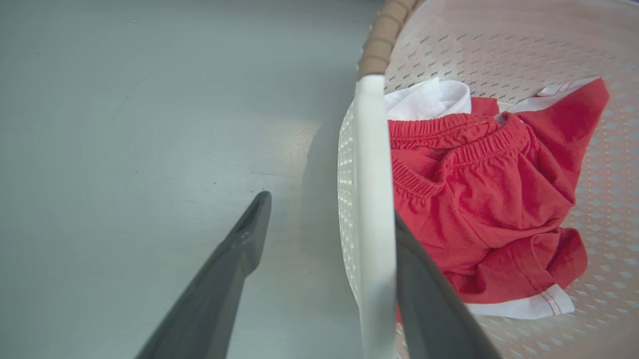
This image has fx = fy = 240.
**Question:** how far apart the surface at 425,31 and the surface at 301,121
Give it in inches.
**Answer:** 4.9 inches

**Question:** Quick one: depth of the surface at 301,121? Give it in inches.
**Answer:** 9.0 inches

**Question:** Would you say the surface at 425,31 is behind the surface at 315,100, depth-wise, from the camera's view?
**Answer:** nope

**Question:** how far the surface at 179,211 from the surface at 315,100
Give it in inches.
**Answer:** 6.3 inches

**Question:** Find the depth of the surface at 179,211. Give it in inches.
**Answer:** 8.4 inches

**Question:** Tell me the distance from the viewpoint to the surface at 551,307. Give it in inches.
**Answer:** 7.4 inches

